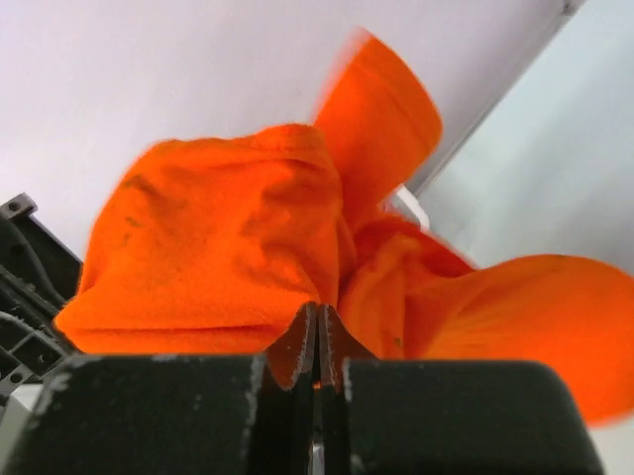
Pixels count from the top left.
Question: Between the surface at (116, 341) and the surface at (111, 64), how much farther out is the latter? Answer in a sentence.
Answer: The surface at (111, 64) is 305 millimetres farther back.

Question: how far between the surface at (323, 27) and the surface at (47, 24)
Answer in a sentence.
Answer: My estimate is 359 millimetres.

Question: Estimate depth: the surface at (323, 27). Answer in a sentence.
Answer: The surface at (323, 27) sits about 590 millimetres away.

